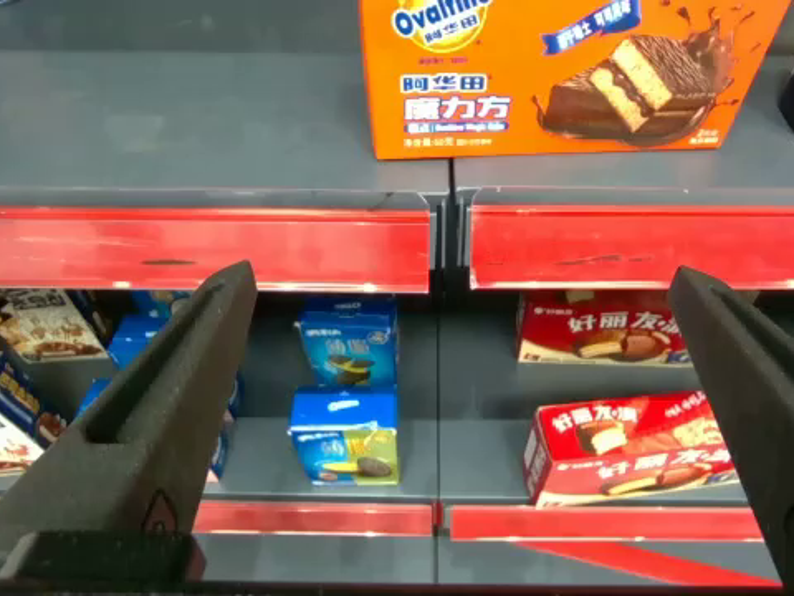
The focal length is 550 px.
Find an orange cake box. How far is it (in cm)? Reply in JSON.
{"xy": [563, 75], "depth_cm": 24.0}
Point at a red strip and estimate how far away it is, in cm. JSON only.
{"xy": [166, 249], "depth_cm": 25.9}
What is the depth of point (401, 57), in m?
0.231
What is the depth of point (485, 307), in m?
0.710
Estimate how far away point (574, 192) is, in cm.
25.8
